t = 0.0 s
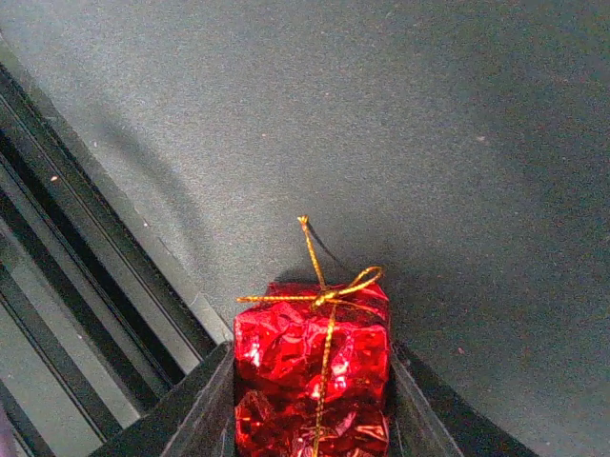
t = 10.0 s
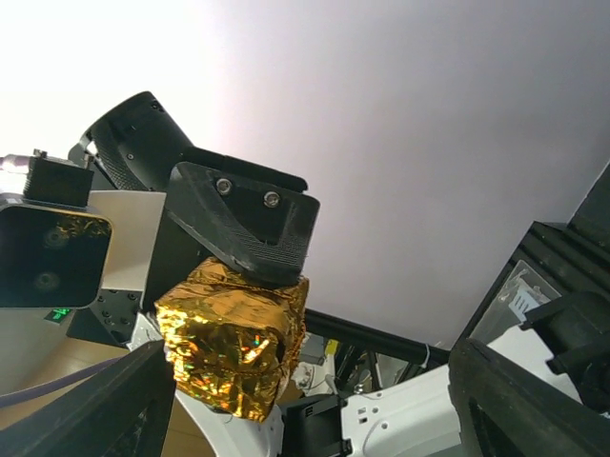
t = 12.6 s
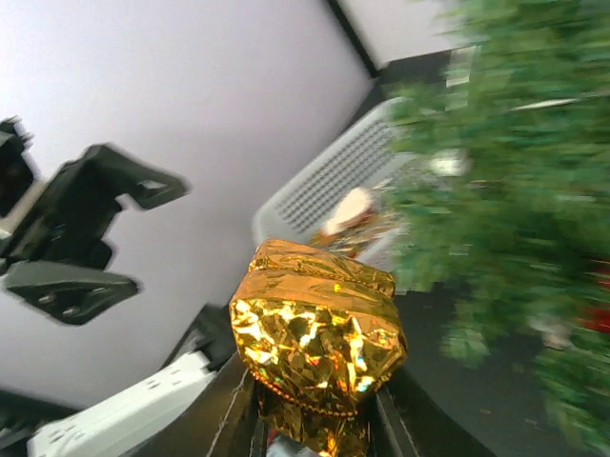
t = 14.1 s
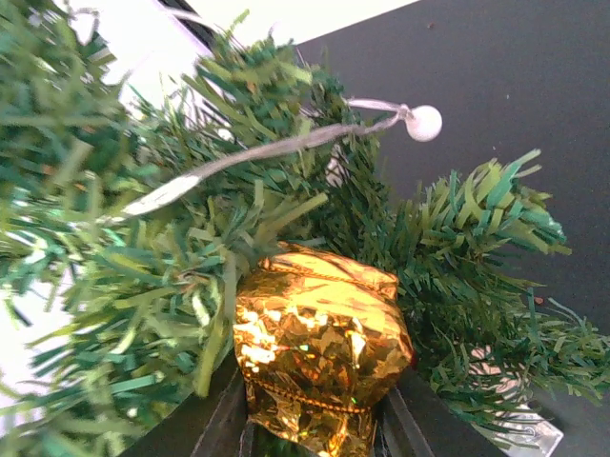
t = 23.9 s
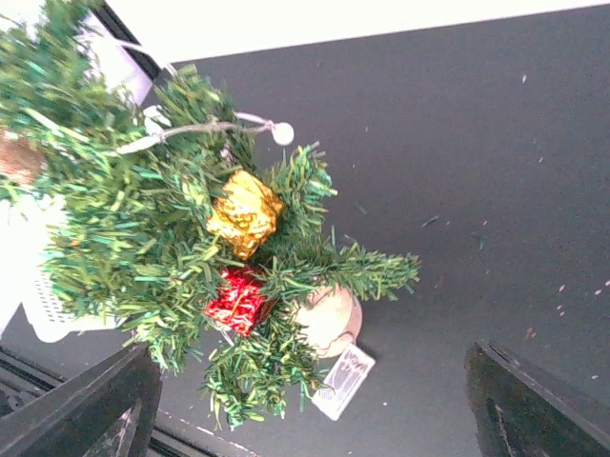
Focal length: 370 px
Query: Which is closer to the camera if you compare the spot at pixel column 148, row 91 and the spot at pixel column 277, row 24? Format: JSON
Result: {"result": "spot at pixel column 277, row 24"}
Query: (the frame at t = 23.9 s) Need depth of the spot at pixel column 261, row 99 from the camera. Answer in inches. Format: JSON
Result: {"result_in": 28.2}
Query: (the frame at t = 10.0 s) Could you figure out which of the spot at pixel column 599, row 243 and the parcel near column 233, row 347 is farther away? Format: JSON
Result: {"result": "spot at pixel column 599, row 243"}
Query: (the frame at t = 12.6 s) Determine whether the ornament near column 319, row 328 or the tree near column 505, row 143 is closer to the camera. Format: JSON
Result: {"result": "ornament"}
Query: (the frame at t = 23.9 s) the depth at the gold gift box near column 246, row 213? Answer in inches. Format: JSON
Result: {"result_in": 7.7}
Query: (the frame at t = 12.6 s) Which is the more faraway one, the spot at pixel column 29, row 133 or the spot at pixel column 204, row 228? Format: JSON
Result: {"result": "spot at pixel column 204, row 228"}
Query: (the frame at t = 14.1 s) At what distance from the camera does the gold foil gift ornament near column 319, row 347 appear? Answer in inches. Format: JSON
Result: {"result_in": 2.8}
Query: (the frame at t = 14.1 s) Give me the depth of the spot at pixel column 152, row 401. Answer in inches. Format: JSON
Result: {"result_in": 3.6}
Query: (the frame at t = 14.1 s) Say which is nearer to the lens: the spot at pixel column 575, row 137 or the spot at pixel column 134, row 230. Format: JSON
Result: {"result": "spot at pixel column 134, row 230"}
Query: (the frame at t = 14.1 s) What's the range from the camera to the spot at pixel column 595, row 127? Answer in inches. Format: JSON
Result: {"result_in": 14.2}
